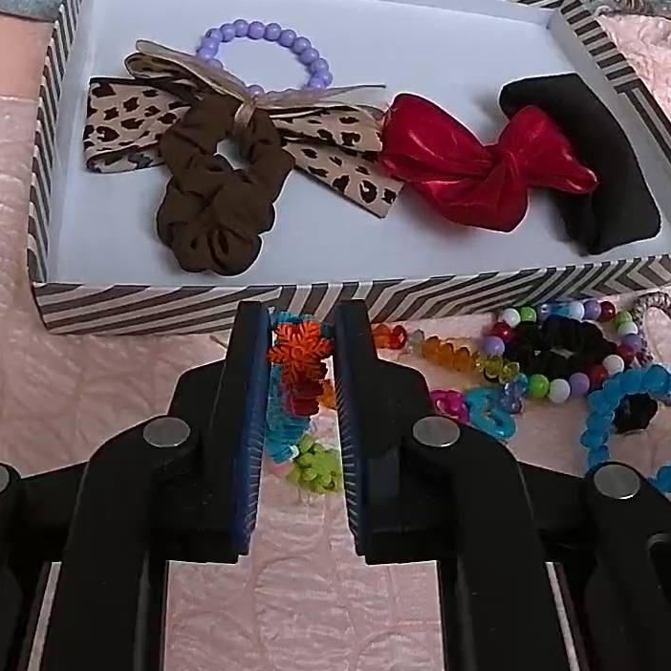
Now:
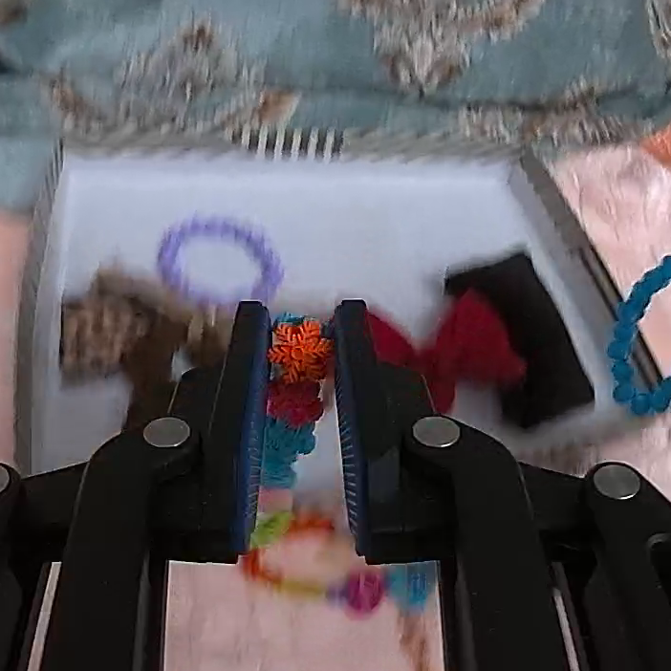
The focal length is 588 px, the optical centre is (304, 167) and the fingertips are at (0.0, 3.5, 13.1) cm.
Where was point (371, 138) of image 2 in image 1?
out of view
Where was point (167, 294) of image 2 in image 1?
[212, 74]
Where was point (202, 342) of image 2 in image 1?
[251, 128]
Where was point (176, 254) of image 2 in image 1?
[216, 51]
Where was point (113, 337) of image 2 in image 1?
[147, 124]
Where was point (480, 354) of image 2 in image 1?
[549, 163]
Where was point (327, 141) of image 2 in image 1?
out of view
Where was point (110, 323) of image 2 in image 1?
[144, 110]
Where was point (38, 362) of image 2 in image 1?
[58, 152]
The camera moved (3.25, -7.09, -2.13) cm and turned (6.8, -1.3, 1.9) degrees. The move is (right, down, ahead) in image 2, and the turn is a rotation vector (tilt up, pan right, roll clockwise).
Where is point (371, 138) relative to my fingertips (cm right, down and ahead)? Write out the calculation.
Match in image 1: out of view, so can't triangulate
Depth by eye ≈ 38.9 cm
Right of the camera = (x − centre x) × depth / focal length = (371 − 304) × 38.9 / 588 = 4.4 cm
Down from the camera = (y − centre y) × depth / focal length = (138 − 167) × 38.9 / 588 = -1.9 cm
Offset = (right, down, depth) − fingertips = (4.4, -1.9, 38.9) − (0.0, 3.5, 13.1) = (4.4, -5.4, 25.8) cm
If I closed now, would that point be between the fingertips? no
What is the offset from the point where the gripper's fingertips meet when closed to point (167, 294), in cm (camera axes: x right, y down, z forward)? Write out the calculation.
Match in image 1: (212, 74)
Lens distortion: small
Without the rotation = (212, 74) rotated by (-6.8, 1.3, -1.9) degrees = (225, 148)
Disparity in y = 148 − 294 = -146 px
Pixels from centre = 148 − 167 = -19 px
Depth = (focal length × move down − pixels from centre × move ahead) / disparity = (588 × (-7.09) − (-19) × (-2.13)) / (-146) = (-4168.92 − 40.47) / (-146) = -4209.39 / (-146) = 28.8 cm
Right of the camera ≈ -6.9 cm
Down from the camera ≈ 6.4 cm
Offset = (right, down, depth) − fingertips = (-6.9, 6.4, 28.8) − (0.0, 3.5, 13.1) = (-6.9, 2.9, 15.7) cm
If I closed now, would that point be between the fingertips? no
